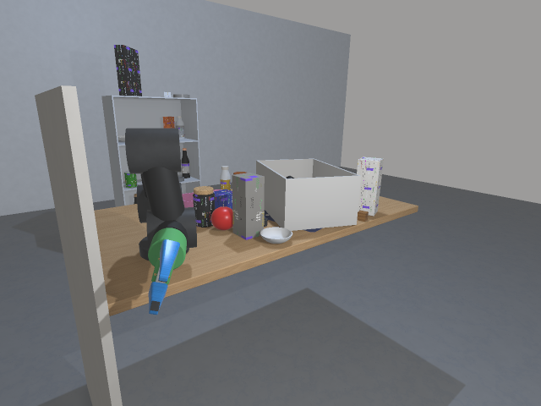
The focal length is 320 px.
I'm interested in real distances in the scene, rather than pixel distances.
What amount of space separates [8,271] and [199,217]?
2102 millimetres

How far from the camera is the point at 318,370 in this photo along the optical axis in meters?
1.47

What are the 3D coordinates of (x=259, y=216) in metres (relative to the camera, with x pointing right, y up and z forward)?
(-0.034, -0.042, 0.972)

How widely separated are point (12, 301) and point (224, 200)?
1708 mm

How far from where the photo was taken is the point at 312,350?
1588 millimetres

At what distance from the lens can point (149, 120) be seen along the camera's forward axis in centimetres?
241.0

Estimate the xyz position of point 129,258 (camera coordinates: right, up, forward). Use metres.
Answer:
(-0.365, -0.143, 0.834)

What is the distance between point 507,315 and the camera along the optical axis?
6.179 ft

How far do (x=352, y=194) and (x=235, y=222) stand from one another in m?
0.39

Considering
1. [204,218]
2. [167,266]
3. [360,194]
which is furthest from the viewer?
[360,194]

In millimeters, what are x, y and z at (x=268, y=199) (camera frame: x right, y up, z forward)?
(-8, 14, 1186)

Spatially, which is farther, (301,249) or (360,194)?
(360,194)

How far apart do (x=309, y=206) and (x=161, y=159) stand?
51.1 centimetres

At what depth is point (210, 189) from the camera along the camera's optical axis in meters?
1.03

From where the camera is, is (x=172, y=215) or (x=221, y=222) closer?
(x=172, y=215)

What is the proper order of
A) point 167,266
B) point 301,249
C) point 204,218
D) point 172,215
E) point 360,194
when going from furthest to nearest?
point 360,194
point 204,218
point 301,249
point 172,215
point 167,266

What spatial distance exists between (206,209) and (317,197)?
14.08 inches

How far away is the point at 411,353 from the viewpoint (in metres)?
1.58

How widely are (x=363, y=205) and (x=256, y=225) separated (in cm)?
45.4

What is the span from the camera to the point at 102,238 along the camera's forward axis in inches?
37.76

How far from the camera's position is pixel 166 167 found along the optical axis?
0.69m

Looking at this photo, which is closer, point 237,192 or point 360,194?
point 237,192

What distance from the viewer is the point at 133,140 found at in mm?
655
